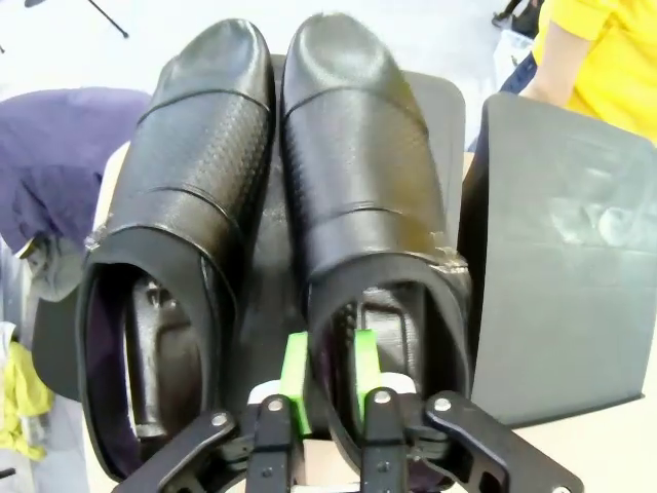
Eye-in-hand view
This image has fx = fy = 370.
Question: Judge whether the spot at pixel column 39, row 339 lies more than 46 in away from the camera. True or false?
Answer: False.

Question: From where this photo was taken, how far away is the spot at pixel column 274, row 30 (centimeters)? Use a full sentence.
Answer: The distance from the camera to the spot at pixel column 274, row 30 is 144.4 cm.

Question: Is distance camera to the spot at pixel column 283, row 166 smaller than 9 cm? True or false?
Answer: False.

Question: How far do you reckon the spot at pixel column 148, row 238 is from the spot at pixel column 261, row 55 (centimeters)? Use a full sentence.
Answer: The distance of the spot at pixel column 148, row 238 from the spot at pixel column 261, row 55 is about 14.0 cm.

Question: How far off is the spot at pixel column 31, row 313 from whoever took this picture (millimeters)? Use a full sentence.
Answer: The spot at pixel column 31, row 313 has a depth from the camera of 1145 mm.

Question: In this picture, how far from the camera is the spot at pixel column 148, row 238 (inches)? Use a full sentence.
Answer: Looking through the camera, the spot at pixel column 148, row 238 is about 5.0 in away.

